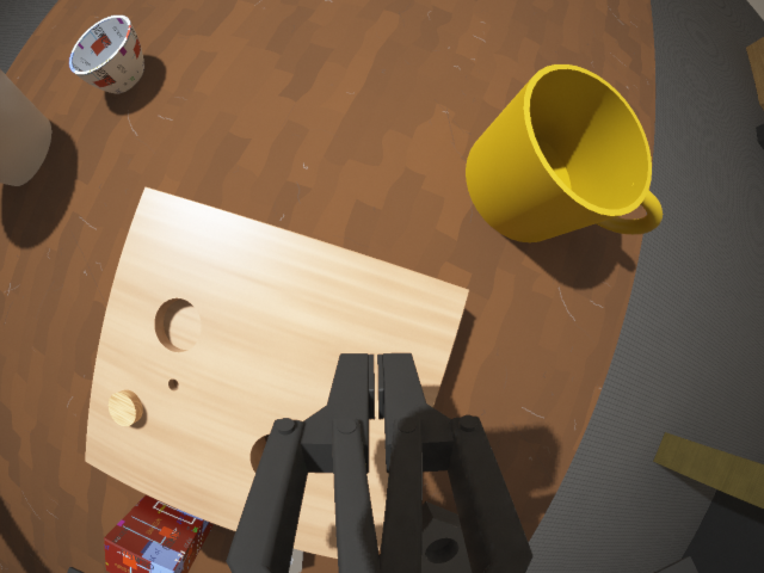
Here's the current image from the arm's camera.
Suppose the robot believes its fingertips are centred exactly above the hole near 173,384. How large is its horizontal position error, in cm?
10 cm
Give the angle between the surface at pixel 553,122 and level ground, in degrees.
90 deg
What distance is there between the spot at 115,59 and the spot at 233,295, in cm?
18 cm
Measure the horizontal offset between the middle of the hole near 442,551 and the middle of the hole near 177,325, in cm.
20 cm
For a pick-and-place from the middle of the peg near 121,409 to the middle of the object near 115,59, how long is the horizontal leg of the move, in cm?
23 cm
